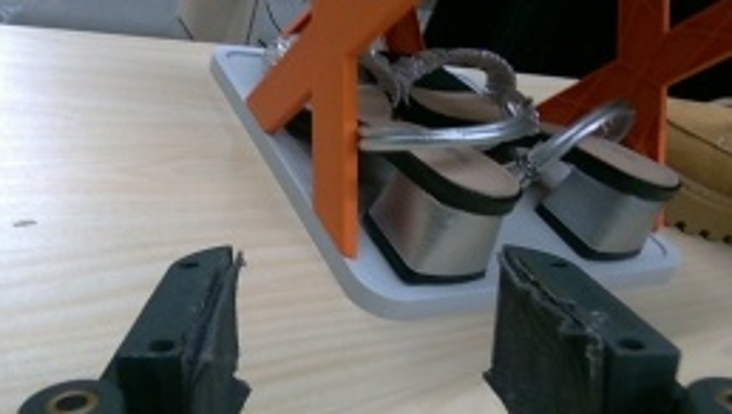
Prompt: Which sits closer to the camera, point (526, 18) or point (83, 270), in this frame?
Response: Point (83, 270) is closer.

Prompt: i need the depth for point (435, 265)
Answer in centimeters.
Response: Point (435, 265) sits about 28.3 cm away.

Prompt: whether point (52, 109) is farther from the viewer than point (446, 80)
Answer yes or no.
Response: no

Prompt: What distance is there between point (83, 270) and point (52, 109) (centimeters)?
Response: Roughly 13.0 cm.

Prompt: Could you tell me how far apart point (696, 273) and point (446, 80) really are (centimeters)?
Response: Estimated: 21.8 cm.

